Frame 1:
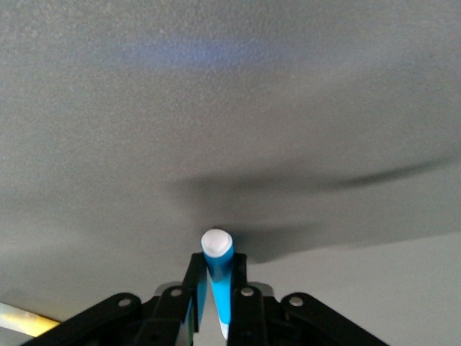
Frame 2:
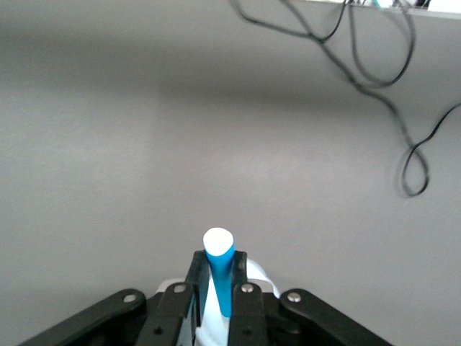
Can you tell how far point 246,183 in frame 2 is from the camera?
16.1 in

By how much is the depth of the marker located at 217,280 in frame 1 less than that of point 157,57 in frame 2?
11.2 in

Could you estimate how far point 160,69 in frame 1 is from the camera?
3.5 in

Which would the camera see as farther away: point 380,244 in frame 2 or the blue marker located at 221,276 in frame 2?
point 380,244 in frame 2

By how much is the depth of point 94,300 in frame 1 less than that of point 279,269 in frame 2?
6.5 in

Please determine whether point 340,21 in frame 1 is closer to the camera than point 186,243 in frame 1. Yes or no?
yes

